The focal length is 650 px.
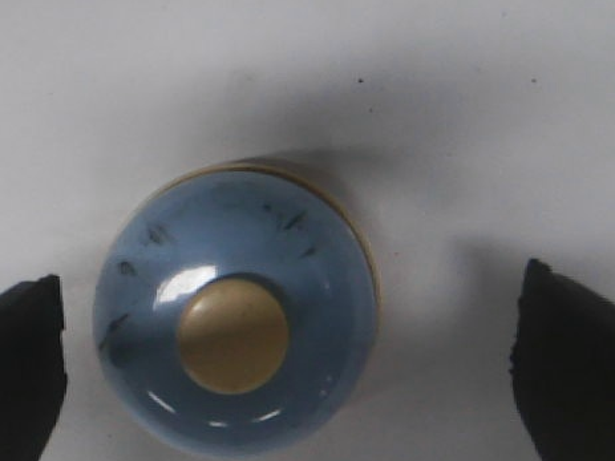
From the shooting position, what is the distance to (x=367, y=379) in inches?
6.55

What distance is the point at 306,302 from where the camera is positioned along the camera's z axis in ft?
0.42

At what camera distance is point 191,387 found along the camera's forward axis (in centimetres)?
12.5

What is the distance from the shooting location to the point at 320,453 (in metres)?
0.17

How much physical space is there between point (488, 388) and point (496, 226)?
4.0 cm

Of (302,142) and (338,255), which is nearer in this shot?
(338,255)

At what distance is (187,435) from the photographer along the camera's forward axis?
0.13 m

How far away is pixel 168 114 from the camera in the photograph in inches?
6.37

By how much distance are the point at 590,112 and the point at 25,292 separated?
0.454 feet

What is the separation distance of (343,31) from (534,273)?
0.283 ft

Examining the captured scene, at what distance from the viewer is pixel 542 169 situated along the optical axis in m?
0.17

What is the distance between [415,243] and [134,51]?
86 millimetres

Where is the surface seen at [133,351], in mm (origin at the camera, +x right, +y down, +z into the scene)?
(-33, 23, 127)

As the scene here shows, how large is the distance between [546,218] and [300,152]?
64 mm

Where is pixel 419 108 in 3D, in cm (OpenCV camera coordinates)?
(2.8, -3.1, 16.4)

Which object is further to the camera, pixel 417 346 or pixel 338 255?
pixel 417 346

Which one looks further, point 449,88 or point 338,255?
point 449,88

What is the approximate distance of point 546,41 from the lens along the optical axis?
165 mm

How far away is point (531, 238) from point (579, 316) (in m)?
0.08

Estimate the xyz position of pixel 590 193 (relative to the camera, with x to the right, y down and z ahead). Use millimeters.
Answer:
(71, -10, 166)

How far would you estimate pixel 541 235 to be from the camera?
167mm
